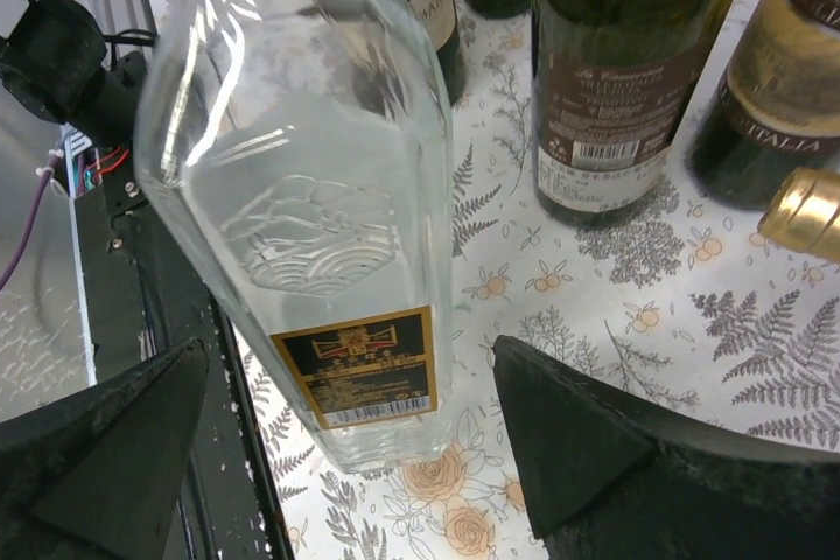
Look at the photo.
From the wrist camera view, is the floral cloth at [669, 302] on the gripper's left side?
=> No
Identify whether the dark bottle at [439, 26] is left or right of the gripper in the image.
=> Right
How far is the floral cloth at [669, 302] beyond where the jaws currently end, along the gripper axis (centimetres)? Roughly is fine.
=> 11 centimetres
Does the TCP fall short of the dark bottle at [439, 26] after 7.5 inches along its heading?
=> Yes
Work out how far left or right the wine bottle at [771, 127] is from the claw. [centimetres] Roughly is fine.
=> Right: 20 centimetres
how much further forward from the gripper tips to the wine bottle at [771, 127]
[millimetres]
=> 132 millimetres
